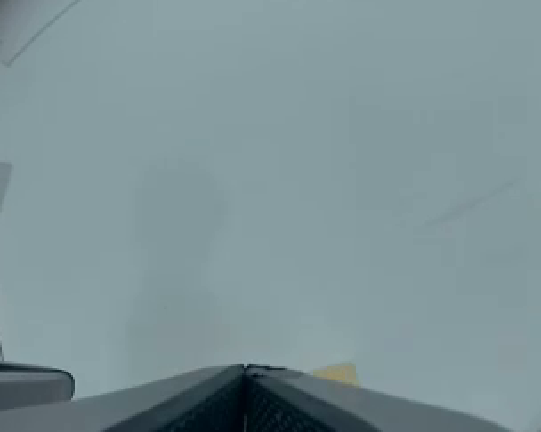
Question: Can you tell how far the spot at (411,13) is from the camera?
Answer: 539 millimeters

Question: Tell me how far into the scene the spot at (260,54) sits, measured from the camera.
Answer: 585 millimeters

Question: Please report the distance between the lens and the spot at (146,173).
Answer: 613 millimeters

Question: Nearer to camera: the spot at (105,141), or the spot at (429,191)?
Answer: the spot at (429,191)

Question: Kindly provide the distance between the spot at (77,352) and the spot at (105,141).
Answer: 636 millimeters

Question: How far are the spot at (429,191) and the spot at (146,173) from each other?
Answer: 643 millimeters

